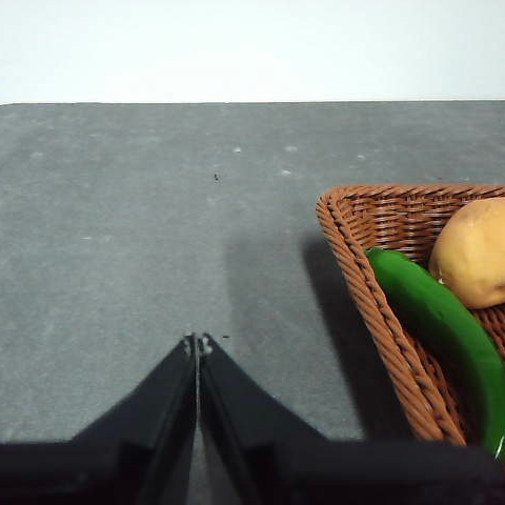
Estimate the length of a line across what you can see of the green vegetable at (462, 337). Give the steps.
True size: about 2.8 cm
Opposite edges: (435, 355), (480, 326)
Apparent size = sqrt((480 - 435)^2 + (355 - 326)^2) = 54 px
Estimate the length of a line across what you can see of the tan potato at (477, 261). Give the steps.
True size: about 6.8 cm
Opposite edges: (477, 200), (477, 307)
Apparent size = 307 - 200 = 107 px
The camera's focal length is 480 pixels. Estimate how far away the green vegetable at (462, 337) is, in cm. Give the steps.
Distance from the camera = focal length * true size / apparent size = 480 * 2.8 / 54 = 24.9 cm
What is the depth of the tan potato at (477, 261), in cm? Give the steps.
Distance from the camera = focal length * true size / apparent size = 480 * 6.8 / 107 = 30.5 cm
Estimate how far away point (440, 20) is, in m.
0.680
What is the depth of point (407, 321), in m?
0.284
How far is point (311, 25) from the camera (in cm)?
67.8
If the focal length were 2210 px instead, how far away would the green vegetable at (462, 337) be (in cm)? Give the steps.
Distance from the camera = focal length * true size / apparent size = 2210 * 2.8 / 54 = 114.6 cm
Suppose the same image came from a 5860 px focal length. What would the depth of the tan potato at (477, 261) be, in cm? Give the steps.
Distance from the camera = focal length * true size / apparent size = 5860 * 6.8 / 107 = 372.4 cm
